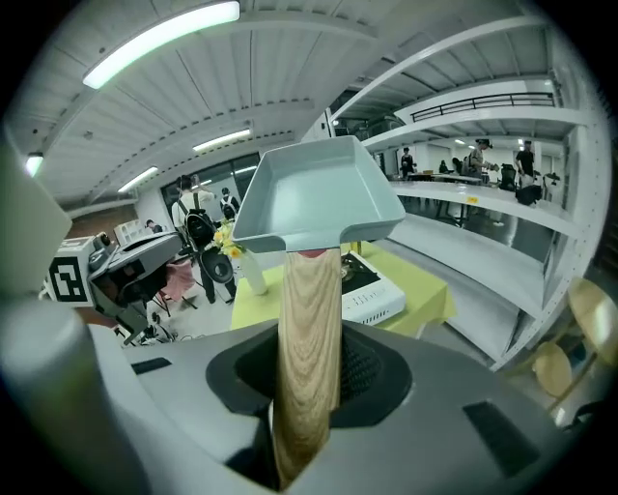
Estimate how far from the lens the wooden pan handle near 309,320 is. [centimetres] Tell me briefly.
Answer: Close to 8.0 centimetres.
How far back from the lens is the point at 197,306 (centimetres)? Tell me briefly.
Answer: 177.8 centimetres or so.
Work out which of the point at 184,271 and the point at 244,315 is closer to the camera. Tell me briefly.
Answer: The point at 244,315 is nearer the lens.
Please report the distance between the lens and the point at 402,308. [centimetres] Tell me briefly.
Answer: I'd estimate 38.1 centimetres.
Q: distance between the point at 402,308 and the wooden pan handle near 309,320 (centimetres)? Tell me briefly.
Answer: ~43.2 centimetres
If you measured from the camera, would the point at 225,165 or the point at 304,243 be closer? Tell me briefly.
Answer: Should be the point at 304,243.
